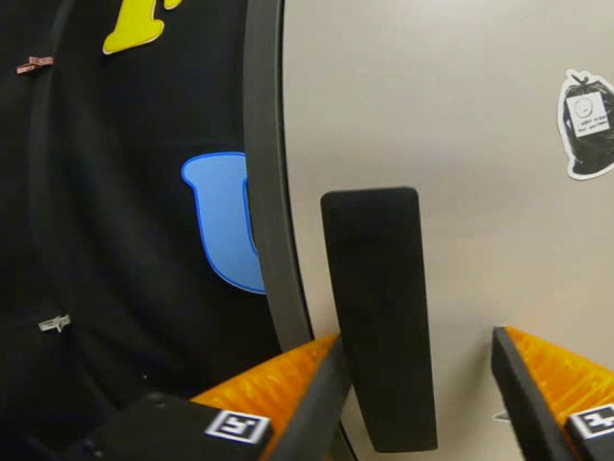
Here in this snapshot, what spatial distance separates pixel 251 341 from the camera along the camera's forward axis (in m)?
0.720

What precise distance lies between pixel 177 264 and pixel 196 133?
0.966 feet

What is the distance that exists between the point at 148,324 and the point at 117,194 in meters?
0.325

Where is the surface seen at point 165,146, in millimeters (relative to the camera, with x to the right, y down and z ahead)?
(-295, -174, 675)

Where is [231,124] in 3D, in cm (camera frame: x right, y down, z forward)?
(-15.1, -21.6, 64.4)

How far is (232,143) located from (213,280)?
0.300 m

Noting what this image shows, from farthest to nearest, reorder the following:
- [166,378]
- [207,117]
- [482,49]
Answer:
[166,378], [207,117], [482,49]

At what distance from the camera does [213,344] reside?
29.08 inches

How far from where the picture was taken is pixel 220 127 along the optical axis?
25.53 inches

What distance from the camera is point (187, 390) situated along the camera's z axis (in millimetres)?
786

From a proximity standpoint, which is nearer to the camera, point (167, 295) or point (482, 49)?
point (482, 49)

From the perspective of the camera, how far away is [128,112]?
67.6cm

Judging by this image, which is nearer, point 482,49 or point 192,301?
point 482,49

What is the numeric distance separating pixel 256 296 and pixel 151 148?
0.390 metres

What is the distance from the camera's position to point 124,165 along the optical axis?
69.9 centimetres

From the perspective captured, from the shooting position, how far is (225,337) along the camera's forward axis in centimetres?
72.9

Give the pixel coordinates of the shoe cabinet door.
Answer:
[525,133]

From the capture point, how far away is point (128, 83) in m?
0.664

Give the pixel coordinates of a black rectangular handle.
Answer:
(377,316)
